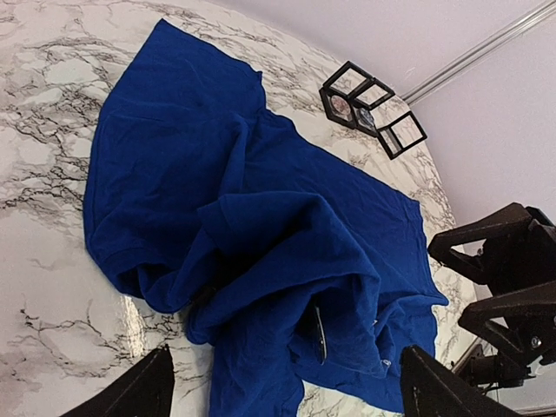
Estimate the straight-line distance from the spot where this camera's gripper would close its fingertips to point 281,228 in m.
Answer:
0.09

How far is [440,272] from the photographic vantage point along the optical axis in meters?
0.53

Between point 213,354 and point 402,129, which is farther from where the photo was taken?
point 402,129

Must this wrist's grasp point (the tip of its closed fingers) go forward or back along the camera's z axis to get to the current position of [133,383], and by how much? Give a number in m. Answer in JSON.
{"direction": "back", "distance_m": 0.026}

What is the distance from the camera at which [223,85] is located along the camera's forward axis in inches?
13.46

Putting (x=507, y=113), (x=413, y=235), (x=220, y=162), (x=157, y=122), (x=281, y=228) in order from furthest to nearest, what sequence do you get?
(x=507, y=113) > (x=413, y=235) > (x=220, y=162) > (x=157, y=122) > (x=281, y=228)

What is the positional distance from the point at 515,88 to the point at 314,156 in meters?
0.68

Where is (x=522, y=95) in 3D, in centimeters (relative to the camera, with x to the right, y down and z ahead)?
(64.7, -32.2, 56.7)

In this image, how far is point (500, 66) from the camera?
1.988 ft

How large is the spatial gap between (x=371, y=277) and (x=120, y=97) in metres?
0.27

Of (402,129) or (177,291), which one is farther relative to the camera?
(402,129)

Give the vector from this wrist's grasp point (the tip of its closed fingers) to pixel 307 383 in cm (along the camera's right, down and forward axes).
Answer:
(2.3, 11.9, 17.0)

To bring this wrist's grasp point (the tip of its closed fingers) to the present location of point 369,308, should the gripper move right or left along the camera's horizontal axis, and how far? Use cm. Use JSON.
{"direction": "right", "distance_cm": 4.4}

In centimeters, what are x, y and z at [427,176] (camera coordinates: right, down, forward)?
(36.3, -9.4, 67.7)

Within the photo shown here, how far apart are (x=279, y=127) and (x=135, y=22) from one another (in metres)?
0.25

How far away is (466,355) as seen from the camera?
495 mm

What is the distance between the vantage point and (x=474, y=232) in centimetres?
15.8

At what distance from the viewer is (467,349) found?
514mm

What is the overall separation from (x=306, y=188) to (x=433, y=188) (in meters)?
0.47

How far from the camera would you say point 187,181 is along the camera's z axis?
266 mm

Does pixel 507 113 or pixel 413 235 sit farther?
pixel 507 113

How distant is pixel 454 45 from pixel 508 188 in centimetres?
42.0

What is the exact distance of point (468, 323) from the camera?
0.419 feet

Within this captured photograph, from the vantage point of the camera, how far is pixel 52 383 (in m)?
0.14

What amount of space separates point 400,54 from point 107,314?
0.82m

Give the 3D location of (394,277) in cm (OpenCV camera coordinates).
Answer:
(16.7, 9.5, 41.3)

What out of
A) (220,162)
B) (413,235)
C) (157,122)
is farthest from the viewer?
(413,235)
